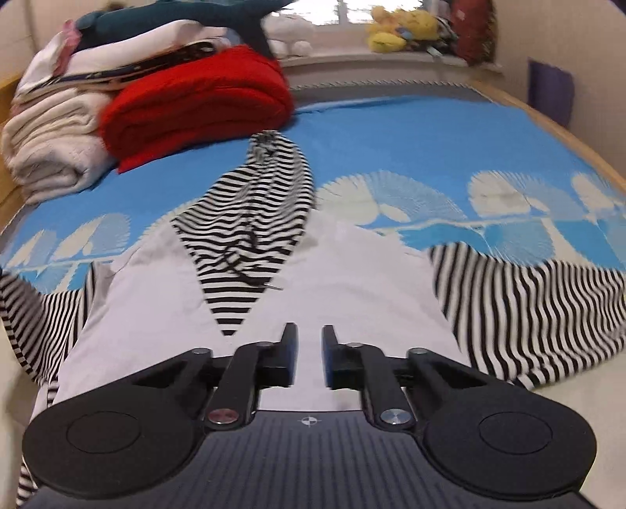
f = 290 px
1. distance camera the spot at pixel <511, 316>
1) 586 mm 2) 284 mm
2
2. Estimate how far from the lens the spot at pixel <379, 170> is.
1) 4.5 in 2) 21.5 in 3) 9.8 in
2
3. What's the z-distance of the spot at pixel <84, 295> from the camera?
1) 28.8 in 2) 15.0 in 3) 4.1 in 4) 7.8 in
2
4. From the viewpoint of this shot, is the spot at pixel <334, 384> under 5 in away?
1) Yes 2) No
1
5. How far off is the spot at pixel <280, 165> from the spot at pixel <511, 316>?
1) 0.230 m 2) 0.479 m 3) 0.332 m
2
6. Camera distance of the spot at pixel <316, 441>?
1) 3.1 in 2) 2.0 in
2
